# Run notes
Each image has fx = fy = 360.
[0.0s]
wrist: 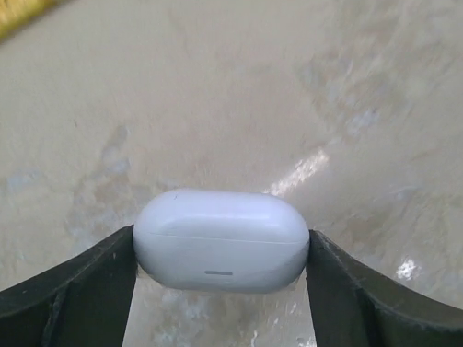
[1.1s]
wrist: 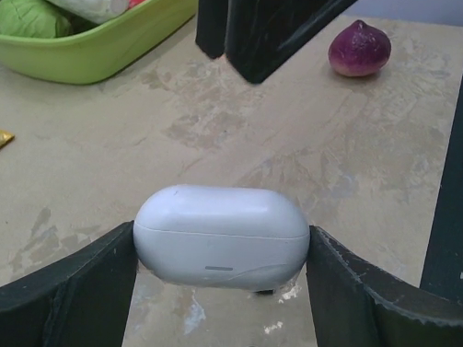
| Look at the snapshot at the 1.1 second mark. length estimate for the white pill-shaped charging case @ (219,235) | 66 millimetres |
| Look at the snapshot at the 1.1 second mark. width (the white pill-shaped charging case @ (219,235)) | 37 millimetres |
